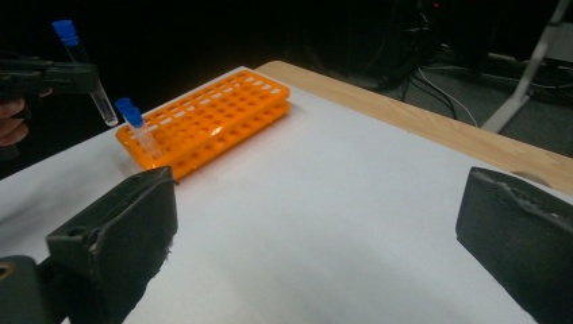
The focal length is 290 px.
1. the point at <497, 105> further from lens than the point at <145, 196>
yes
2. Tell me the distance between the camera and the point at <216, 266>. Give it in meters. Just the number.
0.30
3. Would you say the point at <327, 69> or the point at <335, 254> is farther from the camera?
point at <327, 69>
